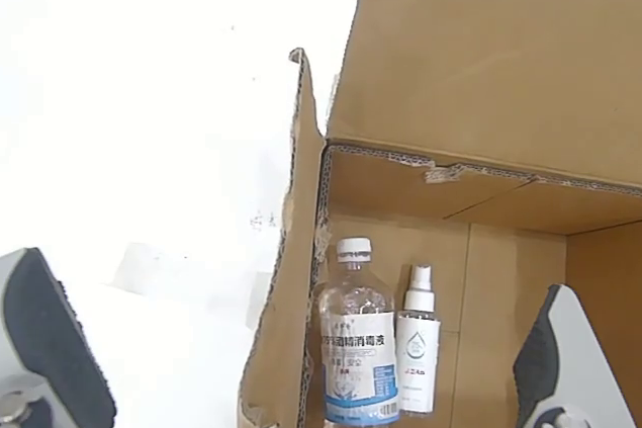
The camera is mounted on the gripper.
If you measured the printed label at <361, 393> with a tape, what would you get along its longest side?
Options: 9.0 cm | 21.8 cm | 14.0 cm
9.0 cm
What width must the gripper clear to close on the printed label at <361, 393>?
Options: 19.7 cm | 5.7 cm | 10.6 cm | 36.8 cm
5.7 cm
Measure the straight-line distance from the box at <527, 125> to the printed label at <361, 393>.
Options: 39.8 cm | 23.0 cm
23.0 cm
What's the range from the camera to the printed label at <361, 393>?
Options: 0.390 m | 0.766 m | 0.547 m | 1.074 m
0.390 m
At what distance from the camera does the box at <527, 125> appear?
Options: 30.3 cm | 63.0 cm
30.3 cm
